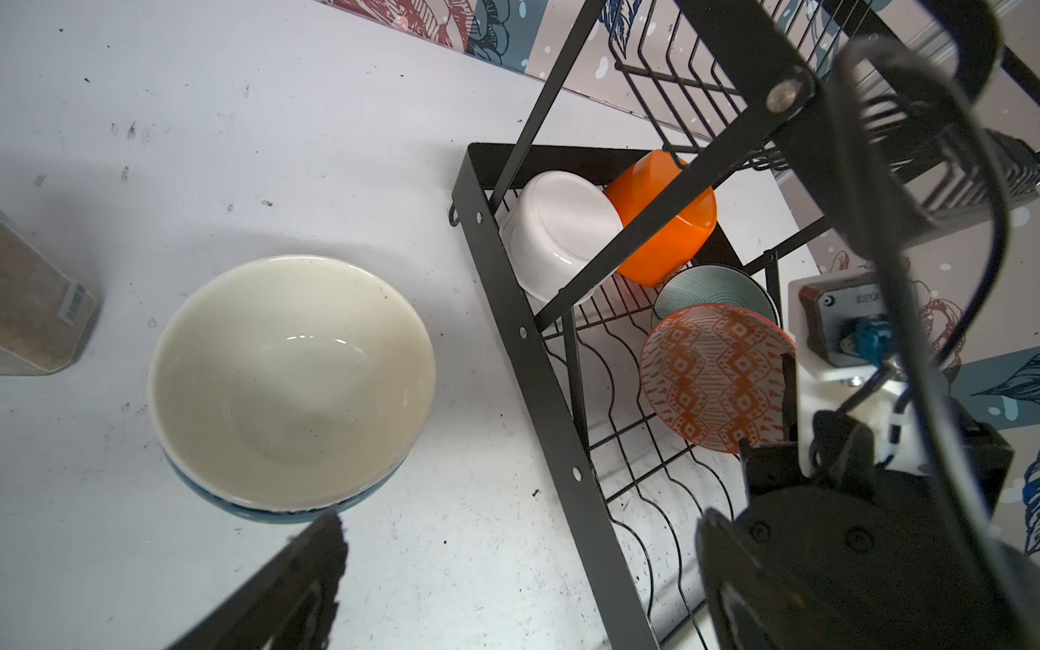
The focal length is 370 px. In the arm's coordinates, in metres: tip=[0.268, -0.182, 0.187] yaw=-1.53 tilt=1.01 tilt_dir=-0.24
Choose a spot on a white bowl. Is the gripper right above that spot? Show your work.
White bowl: at (290, 375)
Where the gripper would land: (404, 526)
Error right in the image ≈ -0.080 m
Error up in the image ≈ 0.072 m
Image right, in the arm's axes = (cos(yaw), sin(yaw)) = (cos(-1.53), sin(-1.53)) = (0.041, -0.999)
Image up, in the arm's axes = (-sin(yaw), cos(yaw)) = (0.999, 0.041)
Move = error right × image right + error up × image up = -0.080 × (0.041, -0.999) + 0.072 × (0.999, 0.041) = (0.069, 0.083) m
New position = tip + move = (0.268, -0.182) + (0.069, 0.083) = (0.337, -0.099) m
Length of the move = √(0.069² + 0.083²) = 0.108 m
Lined up (within 0.02 m)? 0.108 ≥ 0.02, so no
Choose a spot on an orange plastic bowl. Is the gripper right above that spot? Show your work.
Orange plastic bowl: at (677, 242)
Where the gripper would land: (404, 526)
Error right in the image ≈ 0.206 m
Error up in the image ≈ 0.219 m
Image right, in the arm's axes = (cos(yaw), sin(yaw)) = (cos(-1.53), sin(-1.53)) = (0.041, -0.999)
Image up, in the arm's axes = (-sin(yaw), cos(yaw)) = (0.999, 0.041)
Move = error right × image right + error up × image up = 0.206 × (0.041, -0.999) + 0.219 × (0.999, 0.041) = (0.227, -0.197) m
New position = tip + move = (0.268, -0.182) + (0.227, -0.197) = (0.495, -0.379) m
Length of the move = √(0.227² + (-0.197)²) = 0.301 m
Lined up (within 0.02 m)? 0.301 ≥ 0.02, so no
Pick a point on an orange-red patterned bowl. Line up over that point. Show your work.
Orange-red patterned bowl: at (709, 359)
Where the gripper would land: (404, 526)
Error right in the image ≈ 0.208 m
Error up in the image ≈ 0.108 m
Image right, in the arm's axes = (cos(yaw), sin(yaw)) = (cos(-1.53), sin(-1.53)) = (0.041, -0.999)
Image up, in the arm's axes = (-sin(yaw), cos(yaw)) = (0.999, 0.041)
Move = error right × image right + error up × image up = 0.208 × (0.041, -0.999) + 0.108 × (0.999, 0.041) = (0.116, -0.203) m
New position = tip + move = (0.268, -0.182) + (0.116, -0.203) = (0.384, -0.385) m
Length of the move = √(0.116² + (-0.203)²) = 0.234 m
Lined up before moving (within 0.02 m)? 0.234 ≥ 0.02, so no
